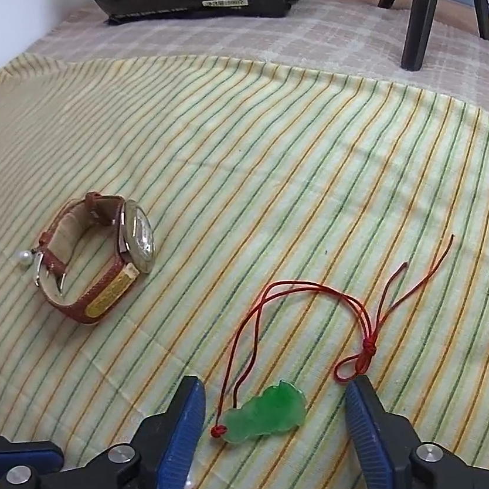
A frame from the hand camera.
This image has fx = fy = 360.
<question>Looking at this photo, what's the depth of the green jade pendant, in cm? Round it.</question>
<answer>12</answer>
<question>What size is the green jade pendant along its longest edge, in cm? Round it.</question>
<answer>3</answer>
